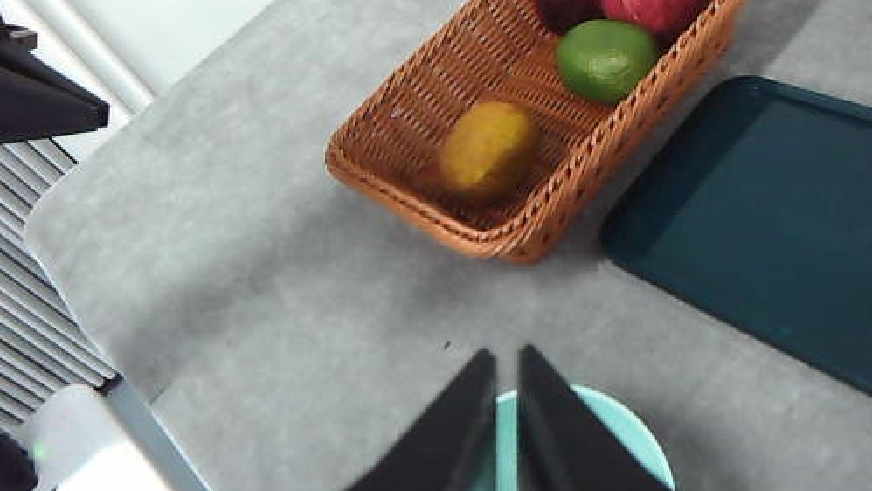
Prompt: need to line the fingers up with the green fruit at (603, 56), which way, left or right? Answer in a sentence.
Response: Relative to my fingers, the green fruit at (603, 56) is on my right.

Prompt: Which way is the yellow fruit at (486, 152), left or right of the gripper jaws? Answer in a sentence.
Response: To grasp the yellow fruit at (486, 152), the jaws have to slide left.

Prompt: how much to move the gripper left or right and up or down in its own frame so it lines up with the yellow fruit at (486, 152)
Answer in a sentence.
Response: In gripper coordinates, pointing the fingers straight at the yellow fruit at (486, 152) calls for a shift of 1.1 centimetres to the left and 9.0 centimetres down.

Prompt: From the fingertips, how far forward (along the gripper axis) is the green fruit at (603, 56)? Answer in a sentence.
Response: Along where the gripper points, the separation between its tips and the green fruit at (603, 56) is 39.2 centimetres.

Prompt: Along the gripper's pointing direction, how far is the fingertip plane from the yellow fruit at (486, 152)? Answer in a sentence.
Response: In the gripper's forward direction, the gap from the tips to the yellow fruit at (486, 152) measures 36.8 centimetres.

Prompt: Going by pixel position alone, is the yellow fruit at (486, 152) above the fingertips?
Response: Yes.

